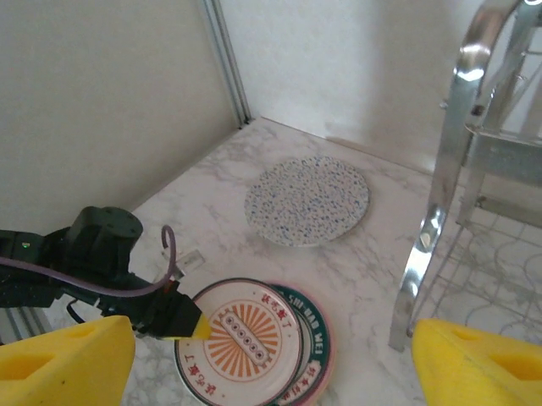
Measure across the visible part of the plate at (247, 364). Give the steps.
Real span ≈ 18.2 cm
Edge pixels: (176, 342), (302, 342)
Span in pixels = 302 - 176 = 126 px
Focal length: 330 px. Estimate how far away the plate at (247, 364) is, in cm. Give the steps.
Distance from the camera = focal length · real span / span in pixels = 330 · 18.2 / 126 = 47.7 cm
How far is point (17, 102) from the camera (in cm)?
61.1
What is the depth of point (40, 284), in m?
0.351
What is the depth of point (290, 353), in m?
0.463
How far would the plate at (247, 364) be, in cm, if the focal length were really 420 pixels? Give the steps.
Distance from the camera = focal length · real span / span in pixels = 420 · 18.2 / 126 = 60.7 cm
